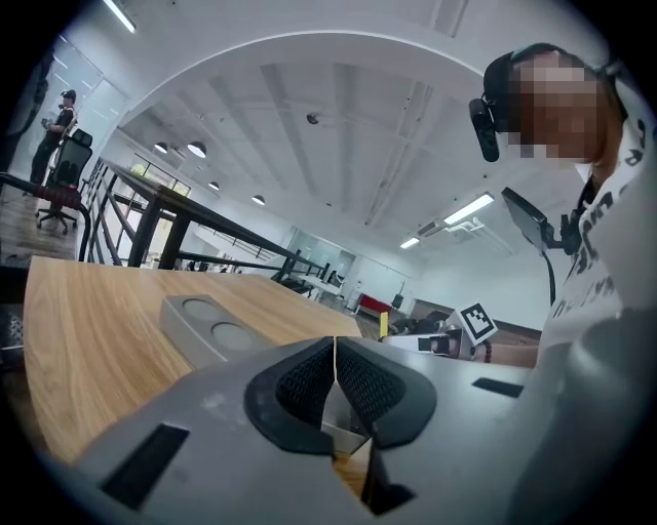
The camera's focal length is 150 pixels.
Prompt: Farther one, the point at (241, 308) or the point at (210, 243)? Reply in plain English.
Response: Between the point at (241, 308) and the point at (210, 243), the object deeper in the scene is the point at (210, 243).

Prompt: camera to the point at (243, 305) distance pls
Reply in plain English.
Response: The point at (243, 305) is at a depth of 52.4 cm.

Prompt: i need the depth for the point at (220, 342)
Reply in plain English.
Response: Seen from the camera, the point at (220, 342) lies at a depth of 20.2 cm.

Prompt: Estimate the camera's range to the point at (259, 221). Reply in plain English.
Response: Relative to the camera, the point at (259, 221) sits at a depth of 604.0 cm.

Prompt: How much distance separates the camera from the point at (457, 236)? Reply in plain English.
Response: Seen from the camera, the point at (457, 236) lies at a depth of 310.9 cm.

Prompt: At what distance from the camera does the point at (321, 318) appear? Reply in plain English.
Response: The camera is separated from the point at (321, 318) by 82.6 cm.

